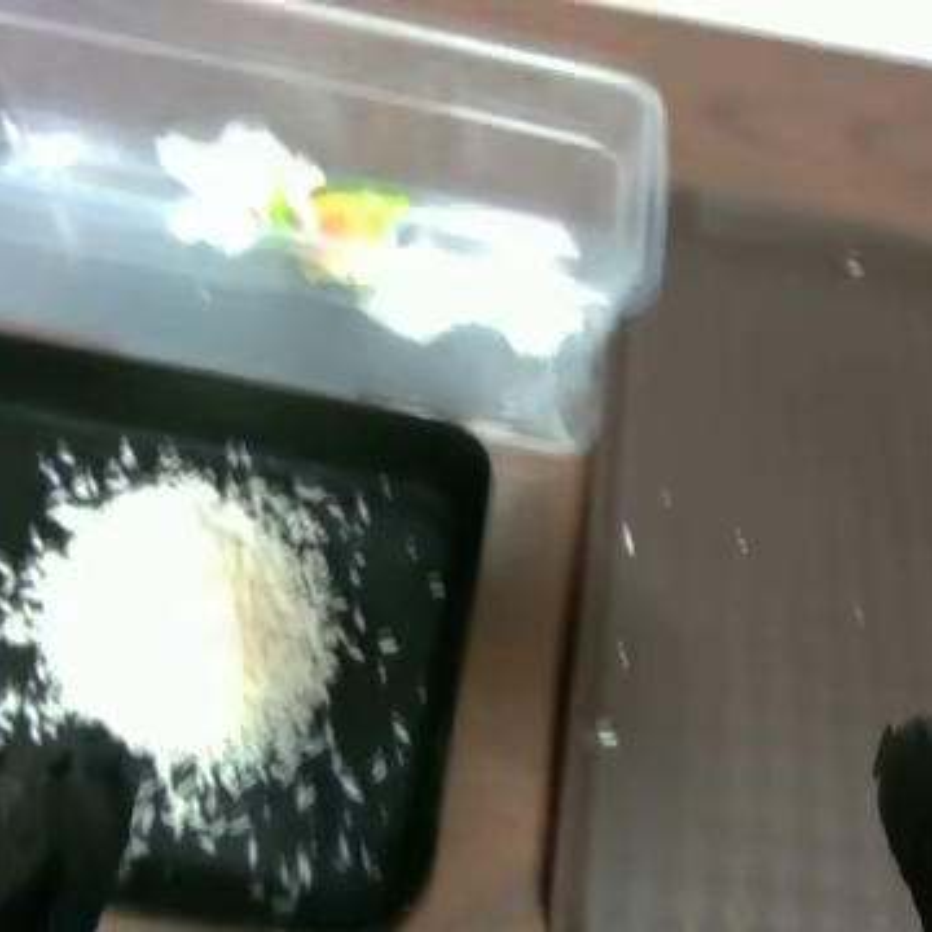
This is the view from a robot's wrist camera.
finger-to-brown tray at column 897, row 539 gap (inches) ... 14
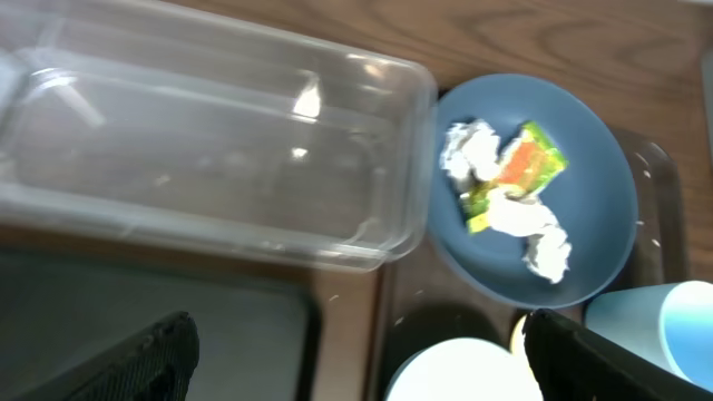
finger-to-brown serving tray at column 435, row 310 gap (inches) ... 9
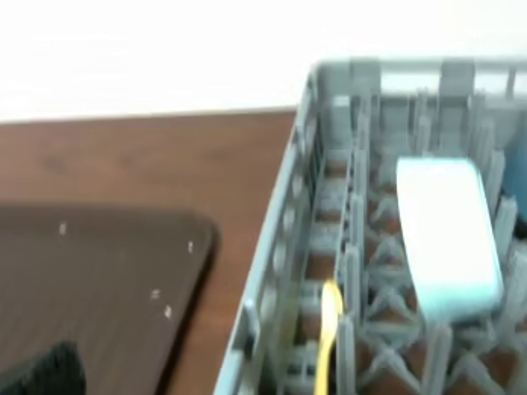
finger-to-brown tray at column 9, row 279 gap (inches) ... 17
